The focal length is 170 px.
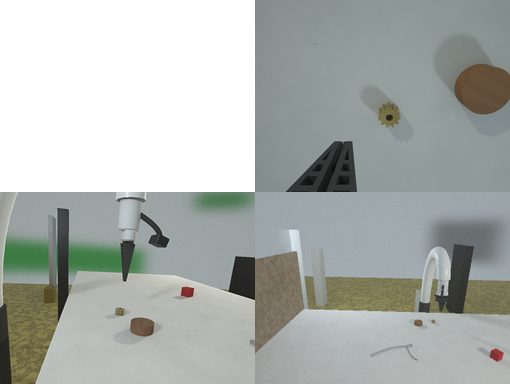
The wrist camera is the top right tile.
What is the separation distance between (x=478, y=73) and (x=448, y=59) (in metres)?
0.034

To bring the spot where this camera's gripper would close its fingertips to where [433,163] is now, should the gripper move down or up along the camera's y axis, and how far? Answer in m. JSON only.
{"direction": "down", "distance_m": 0.058}

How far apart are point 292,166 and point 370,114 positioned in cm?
13.8

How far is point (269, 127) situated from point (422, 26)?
222mm

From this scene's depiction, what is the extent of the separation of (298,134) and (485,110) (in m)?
0.226

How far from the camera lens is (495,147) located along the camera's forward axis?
0.721ft

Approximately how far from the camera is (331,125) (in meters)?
0.213

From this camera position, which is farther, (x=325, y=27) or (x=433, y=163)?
(x=433, y=163)

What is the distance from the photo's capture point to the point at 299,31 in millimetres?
177

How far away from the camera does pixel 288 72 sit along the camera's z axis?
0.628ft

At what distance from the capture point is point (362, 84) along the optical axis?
195mm

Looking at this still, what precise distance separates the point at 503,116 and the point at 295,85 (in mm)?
254

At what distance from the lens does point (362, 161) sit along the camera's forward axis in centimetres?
23.0

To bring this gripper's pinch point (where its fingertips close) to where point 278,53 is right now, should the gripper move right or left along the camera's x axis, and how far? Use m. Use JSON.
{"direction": "left", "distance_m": 0.088}

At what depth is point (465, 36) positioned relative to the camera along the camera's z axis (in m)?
0.176

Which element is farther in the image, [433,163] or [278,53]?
[433,163]

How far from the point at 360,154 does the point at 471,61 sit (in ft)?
0.586

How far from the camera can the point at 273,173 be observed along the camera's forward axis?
0.787 feet

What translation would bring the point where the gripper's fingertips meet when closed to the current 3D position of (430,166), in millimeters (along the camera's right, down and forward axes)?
(94, 62, 112)

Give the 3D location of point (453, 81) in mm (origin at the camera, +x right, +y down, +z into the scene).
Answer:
(82, -17, 192)

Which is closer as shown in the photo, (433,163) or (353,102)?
(353,102)

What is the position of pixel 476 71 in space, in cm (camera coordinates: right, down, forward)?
(9.5, -2.5, 16.9)

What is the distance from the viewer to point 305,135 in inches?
8.59

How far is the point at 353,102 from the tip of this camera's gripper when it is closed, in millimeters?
88

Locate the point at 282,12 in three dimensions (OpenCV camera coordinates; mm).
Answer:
(-103, -86, 171)
